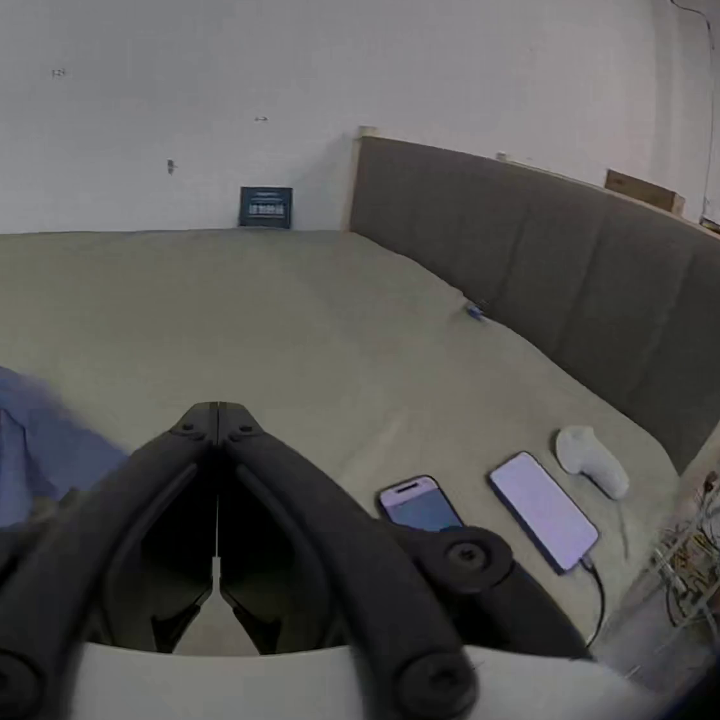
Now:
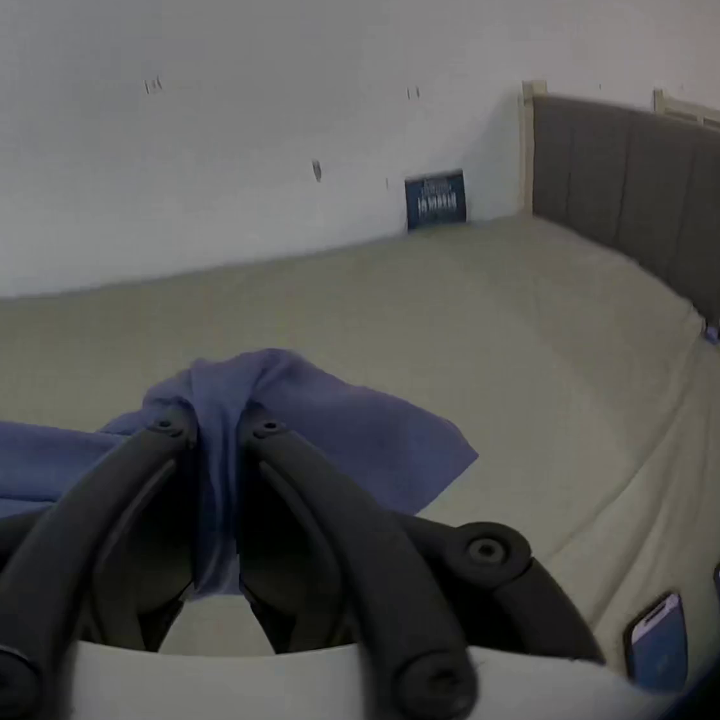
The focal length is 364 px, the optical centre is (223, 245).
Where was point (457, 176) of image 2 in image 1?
[287, 191]
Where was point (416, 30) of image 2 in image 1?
[275, 72]
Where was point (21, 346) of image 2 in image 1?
out of view
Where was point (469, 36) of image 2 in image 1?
[320, 84]
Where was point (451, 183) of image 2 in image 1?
[281, 196]
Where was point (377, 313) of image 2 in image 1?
[188, 267]
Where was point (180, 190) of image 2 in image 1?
[59, 162]
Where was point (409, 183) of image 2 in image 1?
[244, 190]
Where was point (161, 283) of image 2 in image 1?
[28, 235]
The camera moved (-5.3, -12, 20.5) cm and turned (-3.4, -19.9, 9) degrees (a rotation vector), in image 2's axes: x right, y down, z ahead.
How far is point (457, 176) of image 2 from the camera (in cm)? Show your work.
In image 1: (287, 191)
Lens distortion: too large to triangulate
Depth by eye ≈ 81.6 cm
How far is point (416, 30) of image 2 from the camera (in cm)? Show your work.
In image 1: (275, 72)
Lens distortion: too large to triangulate
Depth by eye ≈ 69.4 cm
